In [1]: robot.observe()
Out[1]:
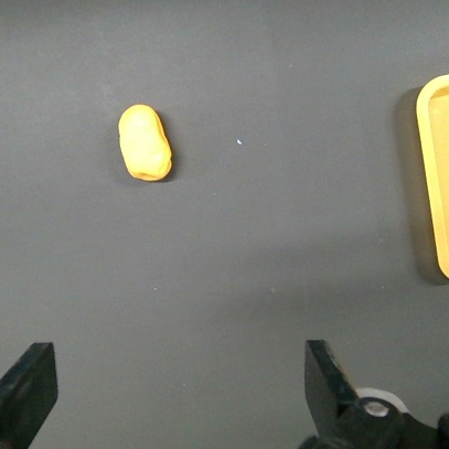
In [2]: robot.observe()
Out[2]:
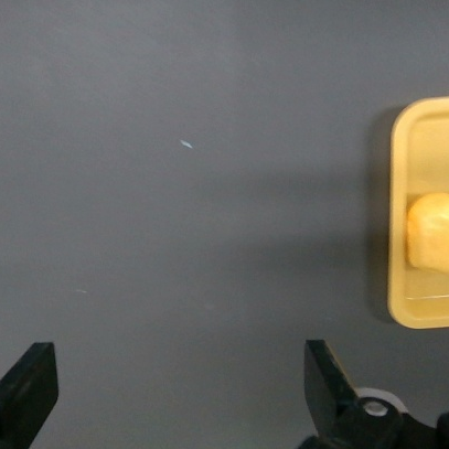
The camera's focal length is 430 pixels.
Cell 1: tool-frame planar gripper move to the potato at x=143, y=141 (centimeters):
6.7 left and 11.0 up
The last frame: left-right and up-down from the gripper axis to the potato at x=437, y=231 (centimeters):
24.8 right and 1.3 up
